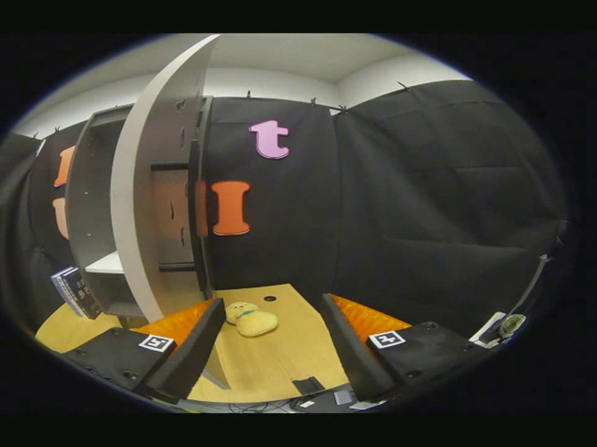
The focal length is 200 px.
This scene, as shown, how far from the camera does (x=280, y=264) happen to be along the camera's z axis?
3.698ft

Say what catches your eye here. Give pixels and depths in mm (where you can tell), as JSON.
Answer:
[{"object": "small yellow plush toy", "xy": [250, 320], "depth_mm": 655}, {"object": "white shelf", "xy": [107, 264], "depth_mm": 421}, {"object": "grey cabinet", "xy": [97, 205]}, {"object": "wooden table", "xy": [280, 366], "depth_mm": 469}]

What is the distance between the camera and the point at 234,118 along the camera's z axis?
38.23 inches

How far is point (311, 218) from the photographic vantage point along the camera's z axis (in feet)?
3.82

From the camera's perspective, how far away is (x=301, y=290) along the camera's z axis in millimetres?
1190

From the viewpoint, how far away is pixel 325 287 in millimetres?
1247

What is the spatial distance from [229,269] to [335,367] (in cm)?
78.8

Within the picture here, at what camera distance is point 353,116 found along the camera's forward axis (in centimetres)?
111.3

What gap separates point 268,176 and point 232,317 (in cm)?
81.1

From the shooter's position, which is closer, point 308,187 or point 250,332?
point 250,332

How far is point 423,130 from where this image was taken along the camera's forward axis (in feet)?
2.52

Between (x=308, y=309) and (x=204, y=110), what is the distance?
3.127 ft

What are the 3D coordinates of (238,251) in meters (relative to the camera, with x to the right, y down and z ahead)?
(-0.316, 0.172, 1.037)

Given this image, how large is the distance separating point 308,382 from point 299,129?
4.440ft

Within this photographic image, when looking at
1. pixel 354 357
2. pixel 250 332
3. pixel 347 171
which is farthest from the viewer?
pixel 347 171

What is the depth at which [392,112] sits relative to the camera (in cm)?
89.0

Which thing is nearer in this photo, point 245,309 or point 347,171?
point 245,309

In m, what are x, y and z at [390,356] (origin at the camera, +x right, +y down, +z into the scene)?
(0.043, 0.065, 0.063)
